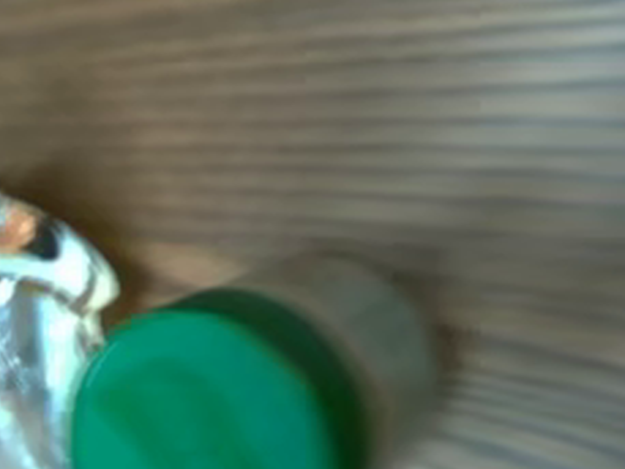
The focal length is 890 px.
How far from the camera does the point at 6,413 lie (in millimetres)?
285

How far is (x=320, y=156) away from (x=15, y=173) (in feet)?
0.384

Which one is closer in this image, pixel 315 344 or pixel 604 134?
pixel 315 344

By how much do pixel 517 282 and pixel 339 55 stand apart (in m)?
0.081

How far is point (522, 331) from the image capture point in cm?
24.2

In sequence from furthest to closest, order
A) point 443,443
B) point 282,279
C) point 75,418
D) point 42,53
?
1. point 42,53
2. point 443,443
3. point 282,279
4. point 75,418

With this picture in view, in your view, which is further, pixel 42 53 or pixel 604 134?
pixel 42 53

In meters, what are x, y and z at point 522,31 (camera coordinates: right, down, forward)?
(0.055, -0.054, 0.233)

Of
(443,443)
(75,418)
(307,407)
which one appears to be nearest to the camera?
(307,407)

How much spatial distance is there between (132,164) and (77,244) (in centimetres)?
3.1

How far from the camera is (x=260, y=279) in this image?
23.2cm

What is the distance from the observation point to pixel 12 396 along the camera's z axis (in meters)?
0.284

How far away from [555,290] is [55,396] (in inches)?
6.20

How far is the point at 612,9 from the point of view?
0.223 m

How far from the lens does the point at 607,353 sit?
233 mm

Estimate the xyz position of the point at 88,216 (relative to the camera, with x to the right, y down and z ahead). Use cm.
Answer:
(-7.5, -0.6, 29.6)

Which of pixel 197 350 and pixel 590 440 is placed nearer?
pixel 197 350

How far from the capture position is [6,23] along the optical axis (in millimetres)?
303

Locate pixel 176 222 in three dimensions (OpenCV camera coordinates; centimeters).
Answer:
(-4.4, -0.4, 28.3)

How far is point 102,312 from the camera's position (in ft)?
0.975

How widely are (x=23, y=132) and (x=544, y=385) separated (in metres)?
0.191

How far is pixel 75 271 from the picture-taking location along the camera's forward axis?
278mm
